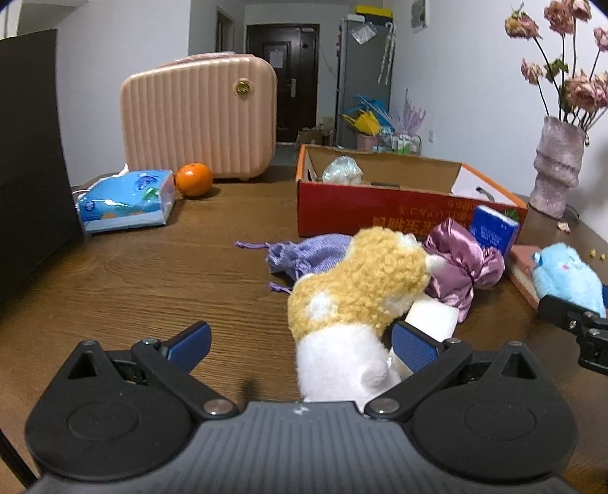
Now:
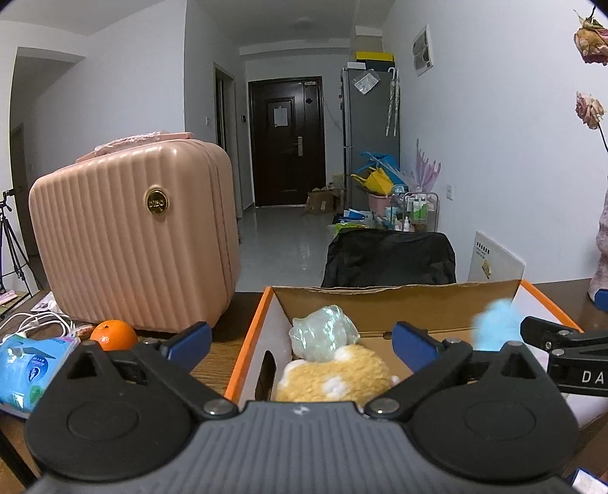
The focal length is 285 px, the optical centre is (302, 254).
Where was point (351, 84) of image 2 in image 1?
[349, 34]
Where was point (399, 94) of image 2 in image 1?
[394, 48]
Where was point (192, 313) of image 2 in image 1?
[253, 161]
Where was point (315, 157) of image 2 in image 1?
[307, 99]
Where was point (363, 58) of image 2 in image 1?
[362, 11]
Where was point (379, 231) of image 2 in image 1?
hidden
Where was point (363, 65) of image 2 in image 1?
[362, 18]
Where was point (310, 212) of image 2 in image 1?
[299, 149]
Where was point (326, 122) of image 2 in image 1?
[321, 66]
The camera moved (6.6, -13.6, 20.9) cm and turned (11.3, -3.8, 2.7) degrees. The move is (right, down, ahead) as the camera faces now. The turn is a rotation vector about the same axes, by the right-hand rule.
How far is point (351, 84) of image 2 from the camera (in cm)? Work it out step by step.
Match in image 1: (349, 34)
Lens distortion: too large to triangulate
Depth ~ 240.6 cm
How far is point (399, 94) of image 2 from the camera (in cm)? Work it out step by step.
Match in image 1: (394, 48)
Lens distortion: too large to triangulate
Depth ~ 236.4 cm
